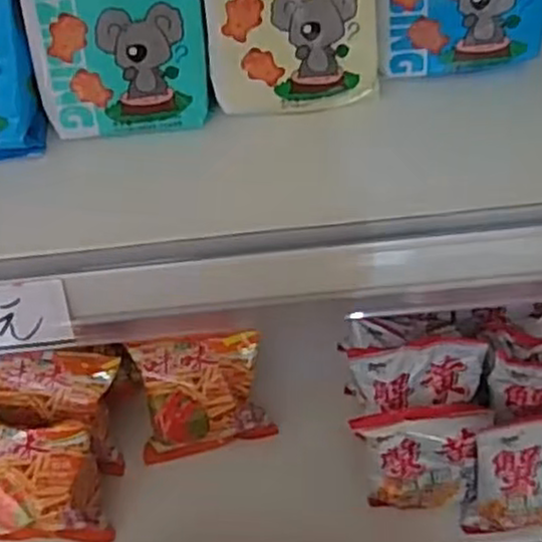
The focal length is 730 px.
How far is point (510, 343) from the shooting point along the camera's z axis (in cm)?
76.0

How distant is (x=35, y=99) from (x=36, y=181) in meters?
0.043

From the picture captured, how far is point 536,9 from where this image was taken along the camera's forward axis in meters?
0.366

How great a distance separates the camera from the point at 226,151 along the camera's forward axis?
0.398m

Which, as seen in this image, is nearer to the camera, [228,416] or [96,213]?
[96,213]

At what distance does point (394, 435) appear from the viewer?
71.3cm

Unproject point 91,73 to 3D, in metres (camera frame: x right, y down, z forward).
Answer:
(-0.091, -0.100, 0.357)

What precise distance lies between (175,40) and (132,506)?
764 mm

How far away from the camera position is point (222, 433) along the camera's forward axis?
79.4 cm

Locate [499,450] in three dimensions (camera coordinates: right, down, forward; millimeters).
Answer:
(204, 158, 698)

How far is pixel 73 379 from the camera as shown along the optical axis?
753 millimetres

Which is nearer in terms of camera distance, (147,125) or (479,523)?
(147,125)

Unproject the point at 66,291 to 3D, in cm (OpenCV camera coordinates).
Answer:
(-9.8, 0.9, 34.8)

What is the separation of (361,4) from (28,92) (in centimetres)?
17.5

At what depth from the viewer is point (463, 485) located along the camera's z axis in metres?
0.736

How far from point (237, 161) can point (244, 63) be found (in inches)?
2.22

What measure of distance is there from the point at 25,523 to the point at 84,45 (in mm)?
563

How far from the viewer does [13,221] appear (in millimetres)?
366

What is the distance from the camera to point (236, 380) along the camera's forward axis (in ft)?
2.534

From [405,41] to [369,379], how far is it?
1.413 ft
